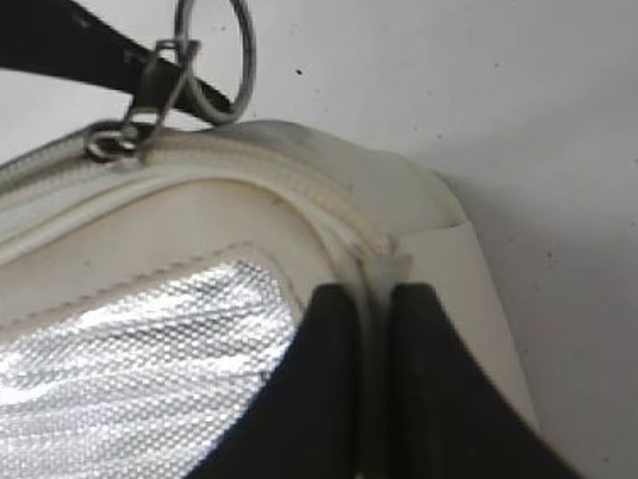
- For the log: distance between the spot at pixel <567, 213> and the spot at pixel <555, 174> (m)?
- roughly 0.012 m
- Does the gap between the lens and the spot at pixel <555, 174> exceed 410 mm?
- nope
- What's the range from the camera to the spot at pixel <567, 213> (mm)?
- roughly 235 mm
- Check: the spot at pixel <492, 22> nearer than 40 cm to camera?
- yep
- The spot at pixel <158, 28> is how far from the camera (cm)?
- roughly 27.9 cm
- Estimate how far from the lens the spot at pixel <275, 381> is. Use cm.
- roughly 9.3 cm
